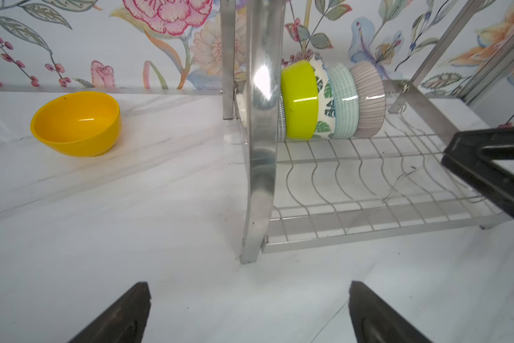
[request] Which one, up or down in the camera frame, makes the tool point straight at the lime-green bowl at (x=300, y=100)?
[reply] up
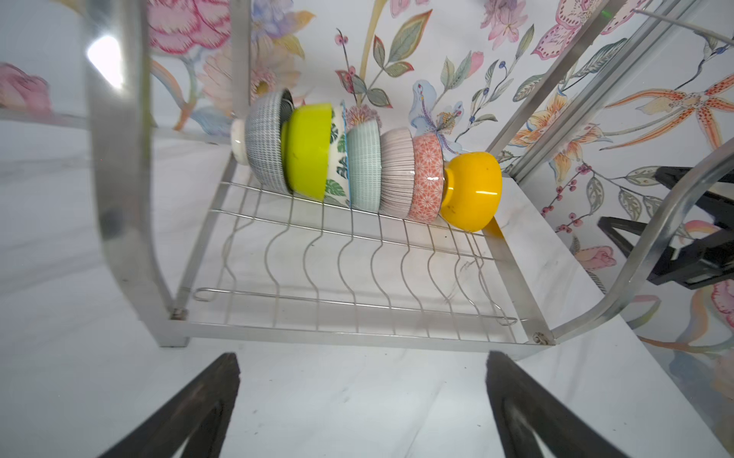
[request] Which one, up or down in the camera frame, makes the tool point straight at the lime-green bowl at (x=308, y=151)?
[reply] up
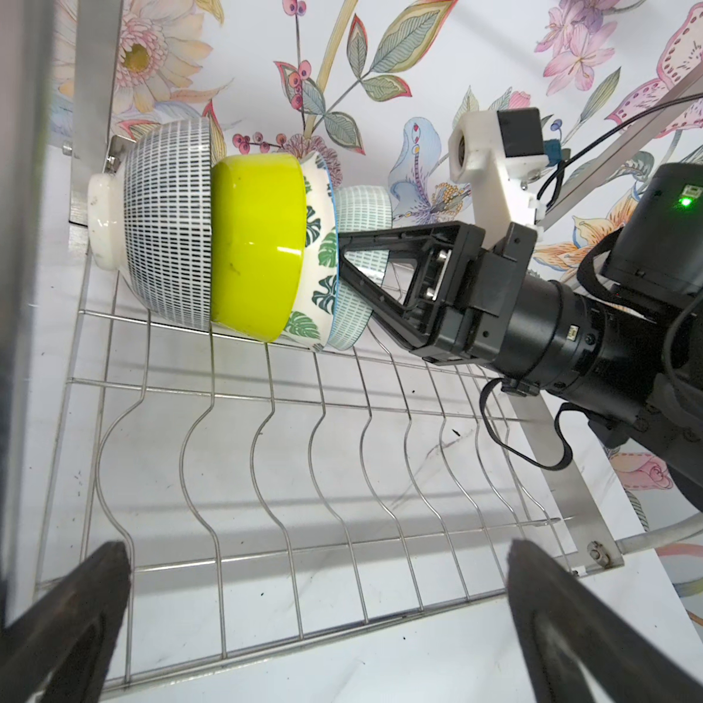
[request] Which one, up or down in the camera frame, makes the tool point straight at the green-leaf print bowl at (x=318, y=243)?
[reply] up
